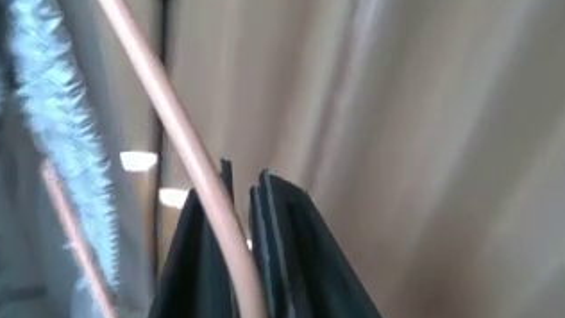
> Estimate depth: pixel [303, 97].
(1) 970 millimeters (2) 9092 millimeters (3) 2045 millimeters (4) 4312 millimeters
1
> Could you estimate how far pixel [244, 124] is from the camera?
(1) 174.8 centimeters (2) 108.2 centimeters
2
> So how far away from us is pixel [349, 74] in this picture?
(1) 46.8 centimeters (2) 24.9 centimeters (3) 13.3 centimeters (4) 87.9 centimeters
4
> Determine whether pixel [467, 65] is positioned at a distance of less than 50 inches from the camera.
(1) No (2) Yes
2
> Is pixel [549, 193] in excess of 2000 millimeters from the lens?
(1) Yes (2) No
2
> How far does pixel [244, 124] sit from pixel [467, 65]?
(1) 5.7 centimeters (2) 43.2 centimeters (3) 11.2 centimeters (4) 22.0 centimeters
2
